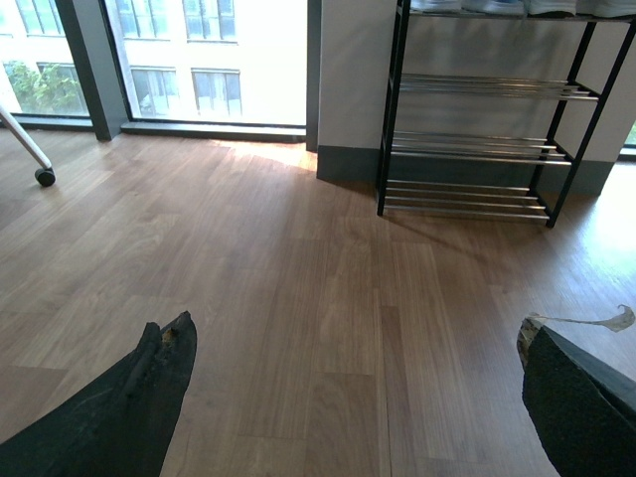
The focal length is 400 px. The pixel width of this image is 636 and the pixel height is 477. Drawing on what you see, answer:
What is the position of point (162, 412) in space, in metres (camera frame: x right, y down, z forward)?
(-0.032, 0.035, 0.082)

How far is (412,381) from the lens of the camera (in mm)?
676

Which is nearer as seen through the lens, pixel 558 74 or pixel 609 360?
pixel 609 360

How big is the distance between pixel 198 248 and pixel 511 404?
29.11 inches

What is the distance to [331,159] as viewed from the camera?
1317 millimetres

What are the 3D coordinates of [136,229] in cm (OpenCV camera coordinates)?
(-47.9, -4.0, 104.7)

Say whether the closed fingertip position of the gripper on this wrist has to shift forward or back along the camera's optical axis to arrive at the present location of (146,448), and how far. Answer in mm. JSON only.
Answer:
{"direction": "back", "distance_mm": 25}

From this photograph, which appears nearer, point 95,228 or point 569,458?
point 569,458

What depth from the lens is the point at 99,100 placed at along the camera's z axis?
1539mm

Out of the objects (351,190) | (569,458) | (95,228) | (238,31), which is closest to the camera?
(569,458)

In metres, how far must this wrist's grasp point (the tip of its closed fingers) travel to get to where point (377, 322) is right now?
0.704

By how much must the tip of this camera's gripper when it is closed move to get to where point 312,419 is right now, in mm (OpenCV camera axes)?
(-16, 251, 512)

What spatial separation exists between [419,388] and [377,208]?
2.093 feet

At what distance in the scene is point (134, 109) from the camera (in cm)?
173.6

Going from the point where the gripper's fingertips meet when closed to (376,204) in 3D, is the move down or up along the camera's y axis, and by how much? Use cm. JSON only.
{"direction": "up", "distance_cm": 14.4}

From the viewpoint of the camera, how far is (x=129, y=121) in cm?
171.8

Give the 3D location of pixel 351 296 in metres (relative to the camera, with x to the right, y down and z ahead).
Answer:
(0.072, 0.112, 0.847)

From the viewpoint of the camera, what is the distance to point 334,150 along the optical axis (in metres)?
1.301

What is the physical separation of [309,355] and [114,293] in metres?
0.439

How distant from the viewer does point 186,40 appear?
162.4 centimetres

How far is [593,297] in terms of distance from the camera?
86.0cm

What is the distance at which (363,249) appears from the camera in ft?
3.275

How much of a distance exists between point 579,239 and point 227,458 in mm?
1034

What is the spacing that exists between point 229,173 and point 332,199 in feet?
1.268

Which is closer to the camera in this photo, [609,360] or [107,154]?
[609,360]

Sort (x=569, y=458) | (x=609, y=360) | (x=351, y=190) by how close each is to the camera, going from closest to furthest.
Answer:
1. (x=569, y=458)
2. (x=609, y=360)
3. (x=351, y=190)

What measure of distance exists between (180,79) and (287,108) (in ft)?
1.584
